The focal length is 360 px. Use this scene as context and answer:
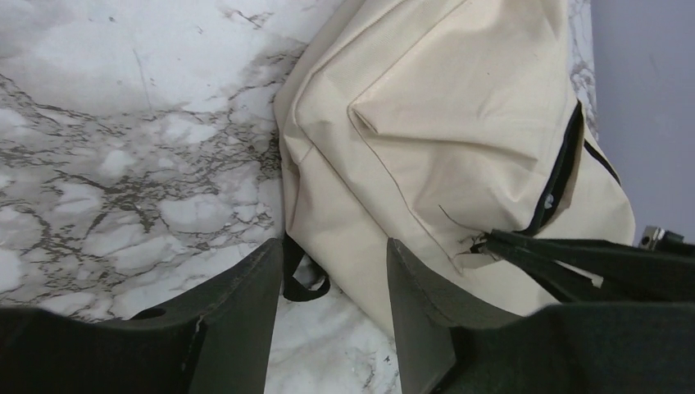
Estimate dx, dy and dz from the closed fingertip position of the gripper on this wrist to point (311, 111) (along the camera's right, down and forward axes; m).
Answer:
(-0.015, -0.070, 0.052)

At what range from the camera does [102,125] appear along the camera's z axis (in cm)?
17.8

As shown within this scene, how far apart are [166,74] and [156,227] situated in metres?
0.085

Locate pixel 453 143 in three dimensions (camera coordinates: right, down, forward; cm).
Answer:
(7.0, -3.9, 24.2)

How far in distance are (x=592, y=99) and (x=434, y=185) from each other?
560mm

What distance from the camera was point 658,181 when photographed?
62.6cm

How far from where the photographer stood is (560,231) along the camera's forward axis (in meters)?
0.386

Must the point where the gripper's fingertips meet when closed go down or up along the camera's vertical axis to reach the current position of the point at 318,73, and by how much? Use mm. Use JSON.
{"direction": "up", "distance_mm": 91}

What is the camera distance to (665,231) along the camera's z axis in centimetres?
20.9

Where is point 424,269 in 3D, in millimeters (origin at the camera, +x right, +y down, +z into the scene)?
(22, 20, 106)

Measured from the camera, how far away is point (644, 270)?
16.9cm

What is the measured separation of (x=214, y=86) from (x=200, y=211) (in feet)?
0.247

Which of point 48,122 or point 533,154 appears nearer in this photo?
point 48,122

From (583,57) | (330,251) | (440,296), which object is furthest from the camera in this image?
(583,57)

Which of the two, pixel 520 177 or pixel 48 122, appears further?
pixel 520 177

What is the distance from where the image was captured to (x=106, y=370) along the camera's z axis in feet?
0.148

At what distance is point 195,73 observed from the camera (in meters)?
0.206

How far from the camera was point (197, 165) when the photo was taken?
20.7 centimetres

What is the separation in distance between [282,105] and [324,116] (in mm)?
37

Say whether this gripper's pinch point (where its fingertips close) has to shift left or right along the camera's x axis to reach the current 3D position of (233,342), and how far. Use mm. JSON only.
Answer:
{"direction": "left", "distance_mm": 21}

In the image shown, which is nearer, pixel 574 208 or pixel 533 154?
pixel 533 154

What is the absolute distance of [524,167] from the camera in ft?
0.843

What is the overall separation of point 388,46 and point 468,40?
6.9cm

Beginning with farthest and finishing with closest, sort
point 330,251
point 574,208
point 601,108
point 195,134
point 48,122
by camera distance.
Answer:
point 601,108, point 574,208, point 330,251, point 195,134, point 48,122

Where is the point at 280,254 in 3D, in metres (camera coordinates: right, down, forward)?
(-0.028, 0.021, 0.140)

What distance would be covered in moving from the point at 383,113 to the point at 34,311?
8.08 inches

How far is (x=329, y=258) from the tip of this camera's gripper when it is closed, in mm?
94
